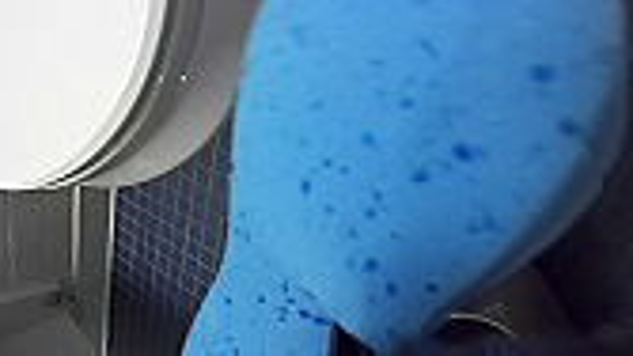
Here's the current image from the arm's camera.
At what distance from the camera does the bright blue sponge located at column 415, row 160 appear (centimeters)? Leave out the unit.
7.1
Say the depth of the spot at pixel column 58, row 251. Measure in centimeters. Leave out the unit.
92.9
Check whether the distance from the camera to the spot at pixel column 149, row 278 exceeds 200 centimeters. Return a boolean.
False
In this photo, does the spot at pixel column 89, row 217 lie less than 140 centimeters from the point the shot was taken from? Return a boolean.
True
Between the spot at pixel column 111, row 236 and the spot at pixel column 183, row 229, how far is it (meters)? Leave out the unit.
0.353
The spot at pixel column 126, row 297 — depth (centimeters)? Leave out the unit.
106.8
